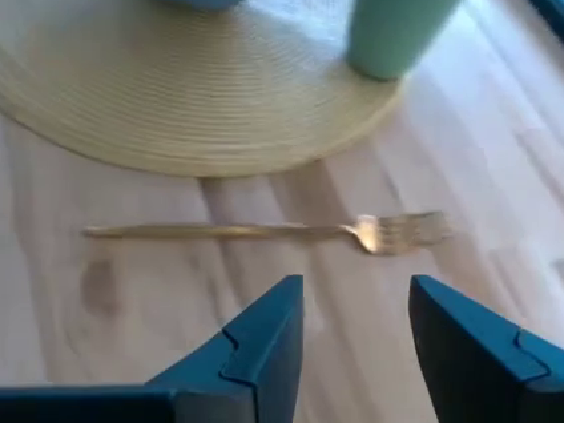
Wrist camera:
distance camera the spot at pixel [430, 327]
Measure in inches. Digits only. 3.5
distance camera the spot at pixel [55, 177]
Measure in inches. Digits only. 10.2
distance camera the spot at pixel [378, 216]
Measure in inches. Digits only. 11.2
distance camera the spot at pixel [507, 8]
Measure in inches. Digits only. 17.3
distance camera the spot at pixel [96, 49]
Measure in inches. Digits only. 12.0
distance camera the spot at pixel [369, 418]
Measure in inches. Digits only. 8.8
